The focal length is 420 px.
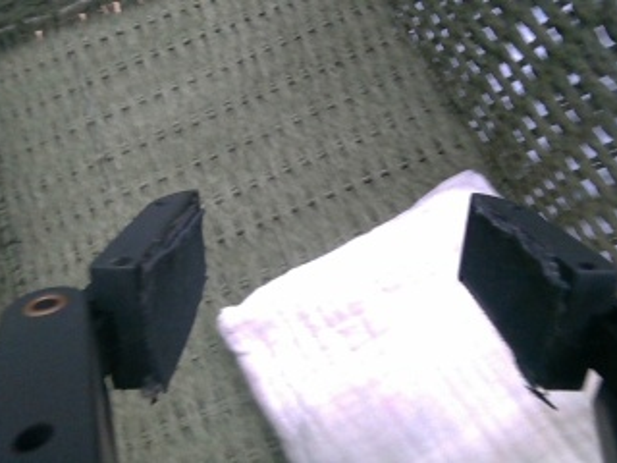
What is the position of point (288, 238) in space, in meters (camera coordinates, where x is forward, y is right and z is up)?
(0.214, -0.010, -0.003)

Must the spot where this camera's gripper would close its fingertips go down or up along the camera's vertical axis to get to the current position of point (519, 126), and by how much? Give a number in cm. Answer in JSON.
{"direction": "up", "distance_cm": 4.9}

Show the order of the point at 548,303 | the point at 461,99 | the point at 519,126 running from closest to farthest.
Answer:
1. the point at 548,303
2. the point at 519,126
3. the point at 461,99

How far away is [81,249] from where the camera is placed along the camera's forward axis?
0.219 meters

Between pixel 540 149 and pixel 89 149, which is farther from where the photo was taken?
pixel 89 149

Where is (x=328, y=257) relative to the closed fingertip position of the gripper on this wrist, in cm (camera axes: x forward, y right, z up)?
(7.6, 0.0, -1.0)

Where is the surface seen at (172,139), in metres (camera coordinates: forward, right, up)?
(0.236, -0.077, 0.052)

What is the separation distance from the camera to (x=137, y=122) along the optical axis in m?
0.241

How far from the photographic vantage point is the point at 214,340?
20.0cm

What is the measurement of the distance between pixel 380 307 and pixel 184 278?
0.358 feet

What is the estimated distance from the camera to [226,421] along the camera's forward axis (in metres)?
0.189

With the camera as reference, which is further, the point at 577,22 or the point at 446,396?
the point at 446,396

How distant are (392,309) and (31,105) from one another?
24.1 cm

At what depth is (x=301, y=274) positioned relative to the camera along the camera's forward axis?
185 millimetres

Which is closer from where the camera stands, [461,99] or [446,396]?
[446,396]

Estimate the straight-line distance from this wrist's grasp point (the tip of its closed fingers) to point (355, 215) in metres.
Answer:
0.106

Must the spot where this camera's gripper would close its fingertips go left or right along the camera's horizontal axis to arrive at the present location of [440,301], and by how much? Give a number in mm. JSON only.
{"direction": "right", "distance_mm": 48}

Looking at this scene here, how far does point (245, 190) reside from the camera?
0.734ft

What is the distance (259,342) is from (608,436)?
13.6 centimetres

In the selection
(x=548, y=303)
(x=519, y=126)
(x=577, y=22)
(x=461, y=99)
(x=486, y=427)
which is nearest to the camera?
(x=548, y=303)

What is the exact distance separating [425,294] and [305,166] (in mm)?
93

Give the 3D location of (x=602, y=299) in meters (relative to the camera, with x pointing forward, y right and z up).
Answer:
(0.072, 0.051, -0.012)

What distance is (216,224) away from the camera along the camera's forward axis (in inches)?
8.61

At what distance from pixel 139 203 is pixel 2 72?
13.4 cm

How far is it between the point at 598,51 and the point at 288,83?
15.3 centimetres

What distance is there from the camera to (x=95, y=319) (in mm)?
72

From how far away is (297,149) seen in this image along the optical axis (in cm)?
23.0
